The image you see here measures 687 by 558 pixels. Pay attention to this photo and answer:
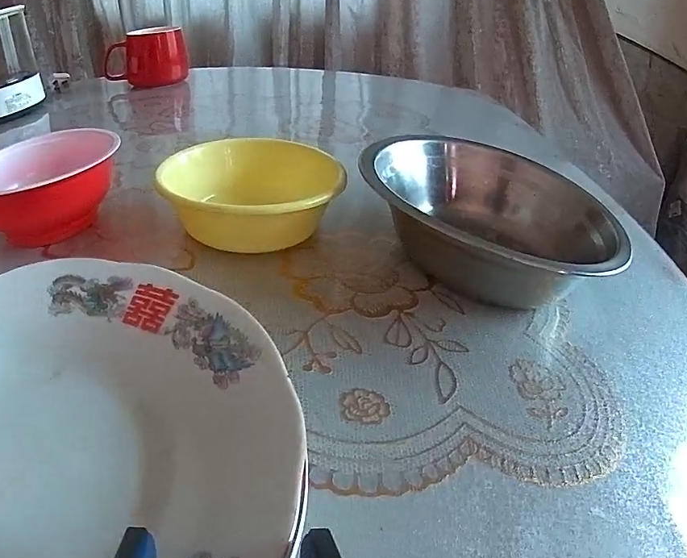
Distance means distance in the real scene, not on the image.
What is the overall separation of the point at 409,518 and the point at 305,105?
1.730 ft

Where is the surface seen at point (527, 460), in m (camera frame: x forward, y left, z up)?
(0.195, -0.083, -0.072)

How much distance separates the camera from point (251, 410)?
0.15 m

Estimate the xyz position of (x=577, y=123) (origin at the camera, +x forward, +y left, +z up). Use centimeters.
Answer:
(163.6, -87.7, 61.3)

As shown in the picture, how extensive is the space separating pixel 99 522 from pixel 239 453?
5.5 centimetres

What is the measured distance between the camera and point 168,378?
0.18 meters

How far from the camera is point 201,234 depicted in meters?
0.28

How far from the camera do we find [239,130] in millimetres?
496

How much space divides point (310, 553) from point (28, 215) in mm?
265

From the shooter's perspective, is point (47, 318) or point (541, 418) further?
point (541, 418)

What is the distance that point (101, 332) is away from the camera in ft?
0.62

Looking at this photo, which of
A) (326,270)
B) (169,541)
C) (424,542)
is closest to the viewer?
(169,541)

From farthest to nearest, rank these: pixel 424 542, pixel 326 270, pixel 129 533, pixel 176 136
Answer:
1. pixel 176 136
2. pixel 326 270
3. pixel 424 542
4. pixel 129 533

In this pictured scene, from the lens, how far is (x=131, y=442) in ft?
0.53

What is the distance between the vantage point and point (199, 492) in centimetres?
14.2

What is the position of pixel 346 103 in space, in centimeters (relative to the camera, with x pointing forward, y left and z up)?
(61.8, -1.3, 22.8)

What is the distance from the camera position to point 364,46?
171.4 centimetres

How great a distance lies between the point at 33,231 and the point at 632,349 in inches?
15.20

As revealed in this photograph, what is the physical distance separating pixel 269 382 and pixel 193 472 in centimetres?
4.0

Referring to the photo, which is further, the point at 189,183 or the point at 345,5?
the point at 345,5

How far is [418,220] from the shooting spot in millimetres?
242

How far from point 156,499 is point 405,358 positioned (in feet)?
0.44

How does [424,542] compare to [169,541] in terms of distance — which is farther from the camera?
[424,542]
